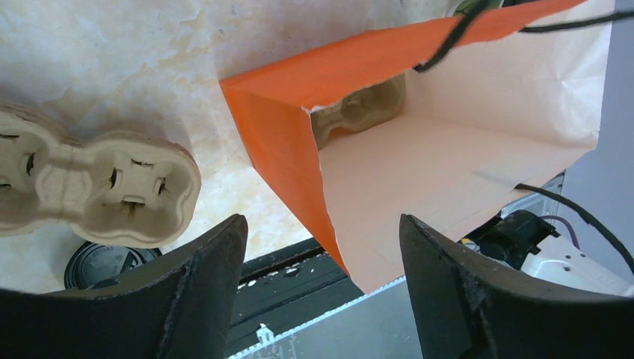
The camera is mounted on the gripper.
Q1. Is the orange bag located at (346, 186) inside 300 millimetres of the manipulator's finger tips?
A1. yes

